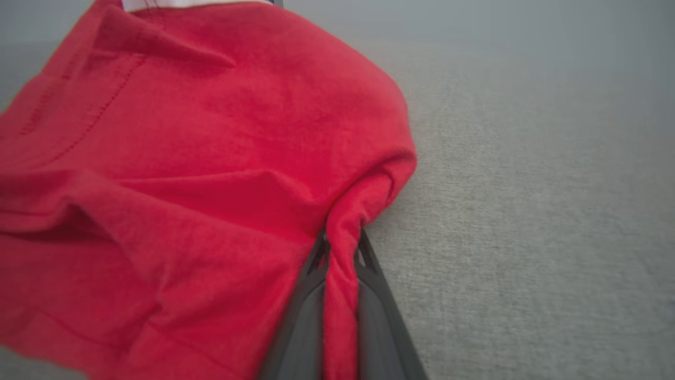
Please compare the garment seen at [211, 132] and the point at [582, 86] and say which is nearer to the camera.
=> the garment seen at [211, 132]
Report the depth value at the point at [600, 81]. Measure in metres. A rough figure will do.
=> 0.21 metres
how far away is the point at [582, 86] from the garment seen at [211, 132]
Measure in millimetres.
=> 280 millimetres
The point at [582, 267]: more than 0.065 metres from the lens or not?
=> yes
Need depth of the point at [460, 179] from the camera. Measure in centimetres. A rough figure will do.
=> 13 centimetres
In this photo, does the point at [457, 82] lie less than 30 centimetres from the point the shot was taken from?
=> yes
